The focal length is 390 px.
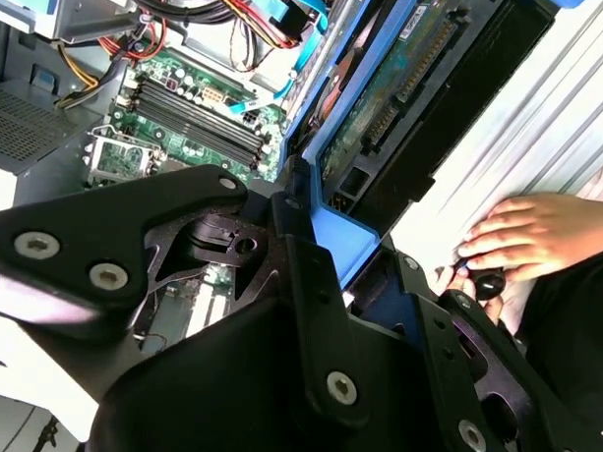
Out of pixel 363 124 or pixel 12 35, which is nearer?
pixel 363 124

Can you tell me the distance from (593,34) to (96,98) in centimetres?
50.3

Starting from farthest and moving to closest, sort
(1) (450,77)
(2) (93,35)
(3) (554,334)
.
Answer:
1. (3) (554,334)
2. (2) (93,35)
3. (1) (450,77)

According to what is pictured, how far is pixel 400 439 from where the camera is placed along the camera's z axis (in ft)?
0.227

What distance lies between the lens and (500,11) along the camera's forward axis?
0.103 meters

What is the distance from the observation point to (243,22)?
33.1 centimetres

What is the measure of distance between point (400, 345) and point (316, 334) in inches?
1.13

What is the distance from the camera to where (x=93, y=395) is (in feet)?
0.199

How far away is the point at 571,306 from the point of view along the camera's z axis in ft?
2.257

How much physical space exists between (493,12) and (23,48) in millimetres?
429

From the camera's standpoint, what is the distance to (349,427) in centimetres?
6.1

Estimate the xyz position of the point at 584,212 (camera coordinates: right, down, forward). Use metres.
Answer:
(0.327, -0.015, 0.442)

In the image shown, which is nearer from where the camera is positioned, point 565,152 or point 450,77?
point 450,77

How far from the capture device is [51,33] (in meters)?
0.226

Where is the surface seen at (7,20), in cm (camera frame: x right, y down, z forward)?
(-16.6, -11.7, 21.9)

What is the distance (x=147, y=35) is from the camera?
35.8 cm

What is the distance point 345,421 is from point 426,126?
91 millimetres

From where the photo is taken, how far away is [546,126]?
0.427 m

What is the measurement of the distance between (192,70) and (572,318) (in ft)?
2.391

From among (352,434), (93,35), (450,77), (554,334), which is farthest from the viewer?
(554,334)

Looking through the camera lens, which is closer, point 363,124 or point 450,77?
point 450,77

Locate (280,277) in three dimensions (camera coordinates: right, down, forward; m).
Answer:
(-0.005, 0.012, 0.091)

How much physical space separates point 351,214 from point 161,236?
69 mm
